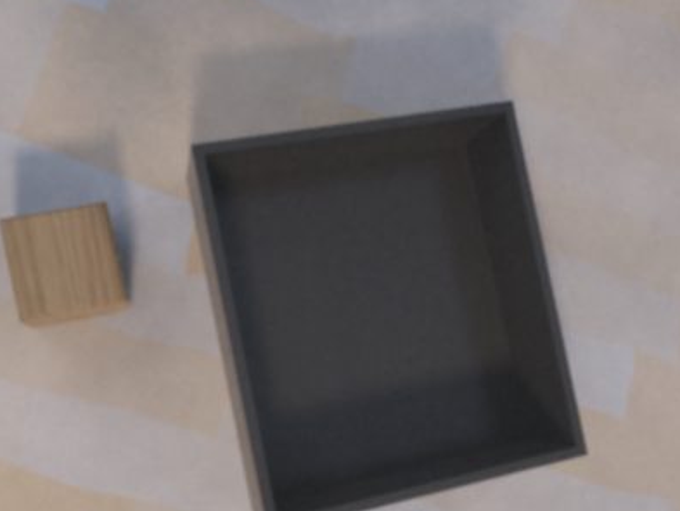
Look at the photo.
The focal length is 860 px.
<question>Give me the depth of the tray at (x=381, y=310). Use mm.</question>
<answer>285 millimeters</answer>
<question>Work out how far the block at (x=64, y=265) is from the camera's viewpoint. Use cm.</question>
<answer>24.0 centimeters</answer>
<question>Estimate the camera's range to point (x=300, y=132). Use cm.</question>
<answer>25.2 centimeters</answer>
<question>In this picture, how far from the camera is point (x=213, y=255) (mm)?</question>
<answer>241 millimeters</answer>
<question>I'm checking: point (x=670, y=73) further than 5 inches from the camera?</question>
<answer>yes</answer>
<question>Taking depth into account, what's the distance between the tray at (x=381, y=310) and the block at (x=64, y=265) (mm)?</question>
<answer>102 millimeters</answer>
